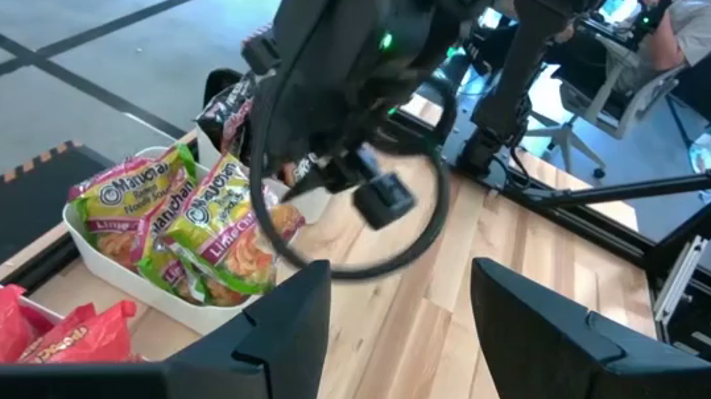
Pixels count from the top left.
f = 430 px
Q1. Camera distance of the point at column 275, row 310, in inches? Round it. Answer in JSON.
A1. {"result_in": 3}

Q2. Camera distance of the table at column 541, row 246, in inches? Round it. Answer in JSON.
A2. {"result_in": 28}

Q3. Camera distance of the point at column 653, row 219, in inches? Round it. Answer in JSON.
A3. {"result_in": 95}

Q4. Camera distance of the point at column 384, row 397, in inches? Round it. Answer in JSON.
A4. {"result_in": 18}

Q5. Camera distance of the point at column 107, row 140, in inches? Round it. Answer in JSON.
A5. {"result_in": 64}

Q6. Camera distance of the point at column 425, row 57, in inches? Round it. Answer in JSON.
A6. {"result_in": 10}

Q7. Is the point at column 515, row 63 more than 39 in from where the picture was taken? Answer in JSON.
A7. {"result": false}

